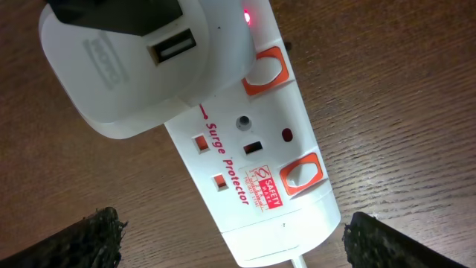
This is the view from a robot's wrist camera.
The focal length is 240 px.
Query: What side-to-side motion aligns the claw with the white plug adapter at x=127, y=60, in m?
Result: Close to 0.033m to the left.
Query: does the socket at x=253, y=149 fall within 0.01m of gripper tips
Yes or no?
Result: No.
